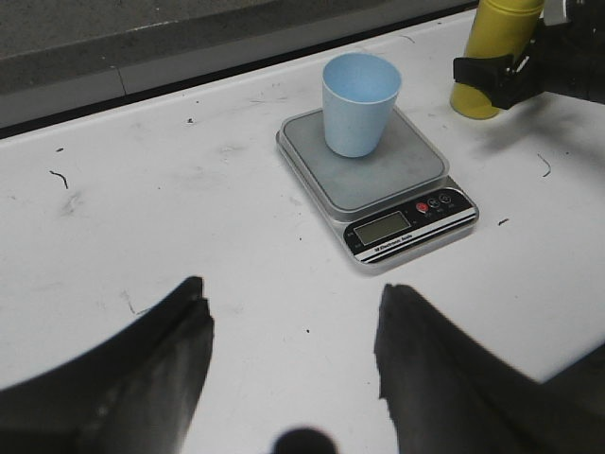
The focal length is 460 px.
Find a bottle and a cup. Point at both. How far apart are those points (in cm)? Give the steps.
Bottle: at (505, 23), depth ≈ 48.7 cm
Cup: at (362, 84), depth ≈ 47.4 cm
Difference across the image ≈ 16.4 cm
Depth difference = 48.7 − 47.4 = 1.3 cm
Straight-line distance = √(difference across the image² + depth difference²) = √(16.4² + 1.3²) = 16.5 cm
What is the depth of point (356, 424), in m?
0.358
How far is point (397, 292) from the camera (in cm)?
11.0
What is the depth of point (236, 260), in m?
0.445
